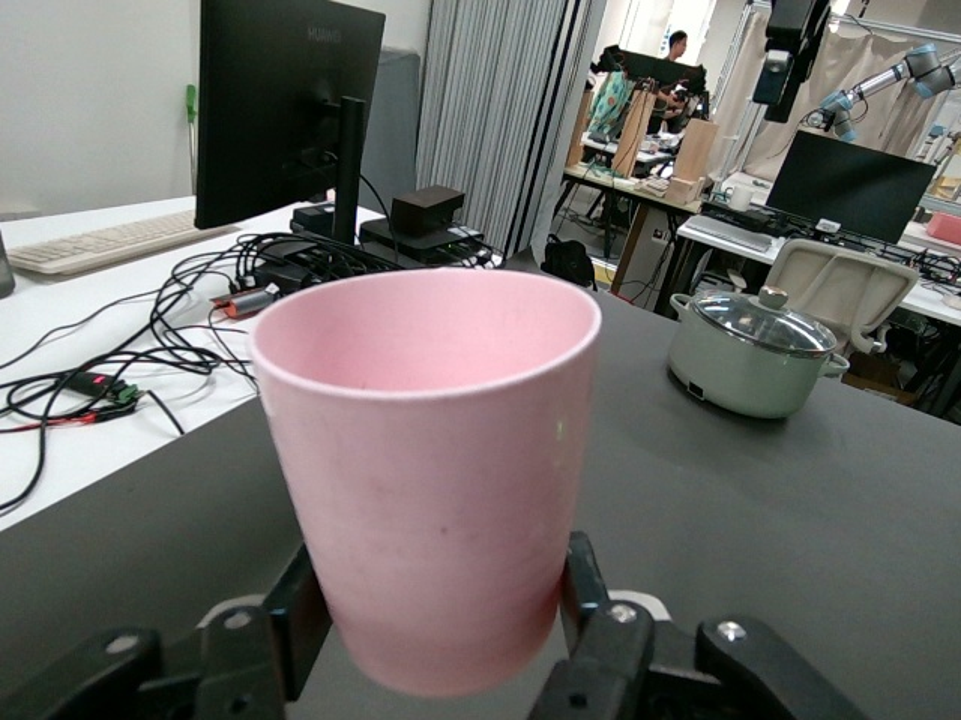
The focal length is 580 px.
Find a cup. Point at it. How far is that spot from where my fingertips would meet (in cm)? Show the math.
Where the fingertips would meet: pixel (448, 586), depth ≈ 16.4 cm
Cup: pixel (422, 581), depth ≈ 10.9 cm
Ahead = object depth - fingertip depth = 10.9 - 16.4 = -5.5 cm
Right of the fingertips ≈ -0.1 cm
Down from the fingertips ≈ -2.2 cm
Total distance = √(ahead² + right² + down²) = √((-5.5)² + (-0.1)² + (-2.2)²) = 5.9 cm
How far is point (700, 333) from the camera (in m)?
0.960
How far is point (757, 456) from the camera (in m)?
0.868
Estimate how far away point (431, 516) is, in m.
0.100
